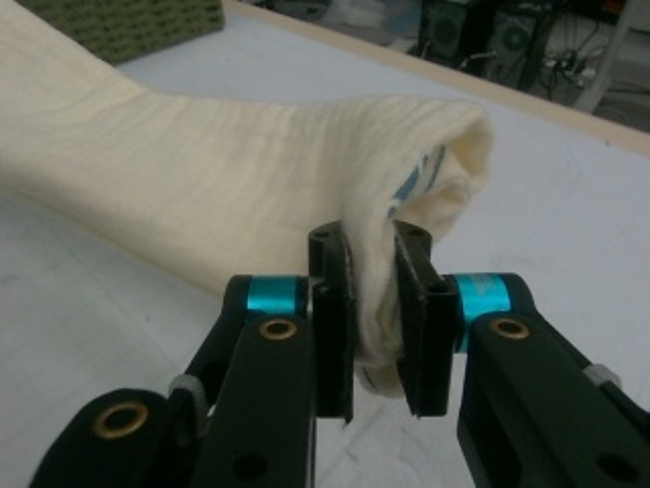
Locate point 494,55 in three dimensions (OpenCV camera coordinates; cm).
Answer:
(58.9, -65.3, 153.1)

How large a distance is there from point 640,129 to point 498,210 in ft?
5.386

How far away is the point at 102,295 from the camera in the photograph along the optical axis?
218 mm

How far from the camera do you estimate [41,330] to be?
0.204 m

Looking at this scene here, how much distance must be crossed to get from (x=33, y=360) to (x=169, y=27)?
35.6 cm

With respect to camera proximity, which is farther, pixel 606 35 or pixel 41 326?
pixel 606 35

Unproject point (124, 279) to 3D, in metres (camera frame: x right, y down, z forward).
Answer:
(-0.103, 0.018, 0.226)

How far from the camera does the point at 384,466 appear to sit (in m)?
0.161

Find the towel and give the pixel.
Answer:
(198,171)

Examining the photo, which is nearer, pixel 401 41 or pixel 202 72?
pixel 202 72

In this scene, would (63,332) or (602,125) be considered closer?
(63,332)

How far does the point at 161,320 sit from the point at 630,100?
2002 millimetres

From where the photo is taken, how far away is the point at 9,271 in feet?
0.754

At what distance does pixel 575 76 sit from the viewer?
1808 mm

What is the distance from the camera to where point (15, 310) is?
21.2cm

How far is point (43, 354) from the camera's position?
7.66 inches

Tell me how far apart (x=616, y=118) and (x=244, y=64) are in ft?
5.355

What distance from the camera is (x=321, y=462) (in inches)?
6.40
